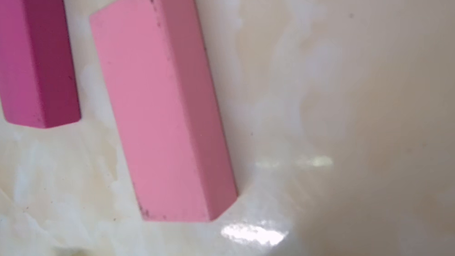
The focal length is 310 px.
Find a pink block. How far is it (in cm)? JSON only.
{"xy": [163, 99], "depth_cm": 8.1}
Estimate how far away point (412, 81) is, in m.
0.068
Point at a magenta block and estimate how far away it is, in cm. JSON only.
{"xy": [26, 29], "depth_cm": 10.3}
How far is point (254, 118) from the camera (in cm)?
8.8
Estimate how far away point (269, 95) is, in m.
0.084
